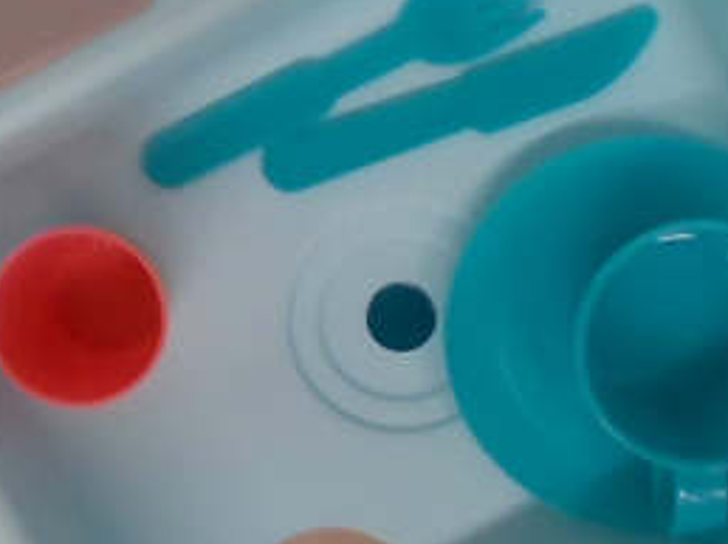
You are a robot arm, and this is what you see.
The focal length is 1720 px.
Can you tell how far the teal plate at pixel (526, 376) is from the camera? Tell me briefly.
Around 17.0 in.
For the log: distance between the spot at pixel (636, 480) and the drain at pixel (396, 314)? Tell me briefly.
Roughly 2.9 in.
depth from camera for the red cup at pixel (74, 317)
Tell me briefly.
Somewhere near 17.1 in.
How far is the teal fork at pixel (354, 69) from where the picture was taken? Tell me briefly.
17.1 in from the camera.
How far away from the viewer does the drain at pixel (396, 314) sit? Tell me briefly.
Around 17.4 in.
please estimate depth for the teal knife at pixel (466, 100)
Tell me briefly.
Its depth is about 17.1 in.
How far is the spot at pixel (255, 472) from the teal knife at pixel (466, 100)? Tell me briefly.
About 4.3 in.
